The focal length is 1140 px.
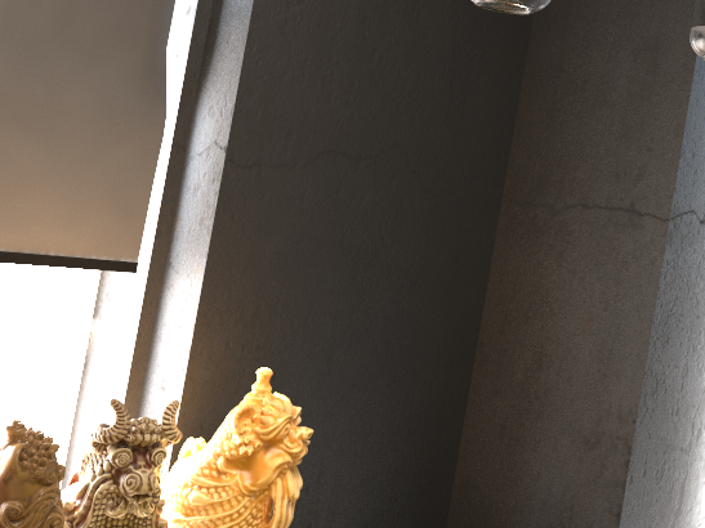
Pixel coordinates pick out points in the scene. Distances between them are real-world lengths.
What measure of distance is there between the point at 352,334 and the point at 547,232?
2.34 feet

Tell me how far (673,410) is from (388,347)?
0.89 meters

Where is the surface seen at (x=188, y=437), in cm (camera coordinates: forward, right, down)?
(324, -45, 47)

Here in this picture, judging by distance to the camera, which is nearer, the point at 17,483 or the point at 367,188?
the point at 17,483

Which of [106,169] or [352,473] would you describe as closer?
[106,169]

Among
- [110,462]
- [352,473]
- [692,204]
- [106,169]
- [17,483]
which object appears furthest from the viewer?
[352,473]

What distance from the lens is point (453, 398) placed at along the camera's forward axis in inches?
152

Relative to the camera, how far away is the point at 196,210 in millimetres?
3233

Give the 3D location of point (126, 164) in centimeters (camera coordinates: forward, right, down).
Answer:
(320, -63, -28)

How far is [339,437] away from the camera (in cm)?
358

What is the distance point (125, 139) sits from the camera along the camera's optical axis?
3.18 metres

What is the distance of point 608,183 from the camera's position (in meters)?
3.49

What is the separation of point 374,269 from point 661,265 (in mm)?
866

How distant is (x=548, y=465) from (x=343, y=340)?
0.75 metres

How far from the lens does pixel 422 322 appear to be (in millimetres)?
3714

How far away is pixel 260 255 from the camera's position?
3.28 metres

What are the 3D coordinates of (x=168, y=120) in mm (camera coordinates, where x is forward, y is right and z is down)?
(3306, -534, -416)

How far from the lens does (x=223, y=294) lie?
3225 mm

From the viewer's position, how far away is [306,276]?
11.1 ft

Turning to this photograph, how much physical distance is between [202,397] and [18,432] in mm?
811

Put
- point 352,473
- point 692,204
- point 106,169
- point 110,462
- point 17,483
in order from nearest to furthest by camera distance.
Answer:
point 17,483 < point 110,462 < point 106,169 < point 692,204 < point 352,473

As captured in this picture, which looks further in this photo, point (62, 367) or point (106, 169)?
point (62, 367)

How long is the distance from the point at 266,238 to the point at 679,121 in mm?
1260
